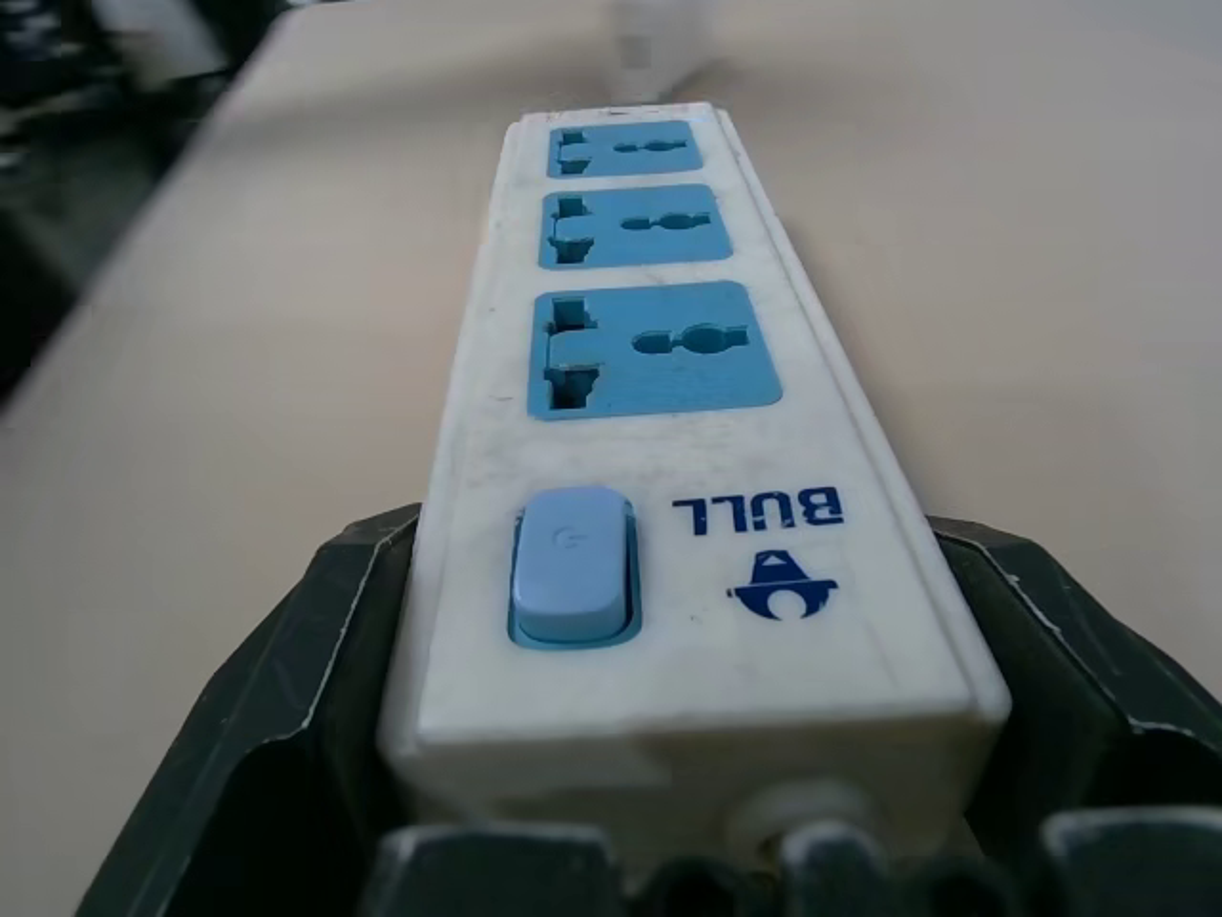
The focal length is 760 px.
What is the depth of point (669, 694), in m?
0.06
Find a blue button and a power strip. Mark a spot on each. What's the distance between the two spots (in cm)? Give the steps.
Blue button: at (569, 564), depth ≈ 7.0 cm
Power strip: at (690, 635), depth ≈ 6.8 cm
Offset across the image ≈ 1.2 cm
Depth offset = 7.0 - 6.8 = 0.2 cm
Straight-line distance = sqrt(offset across the image^2 + depth offset^2) = sqrt(1.2^2 + 0.2^2) = 1.2 cm
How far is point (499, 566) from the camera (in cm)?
7.4
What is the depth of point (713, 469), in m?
0.08
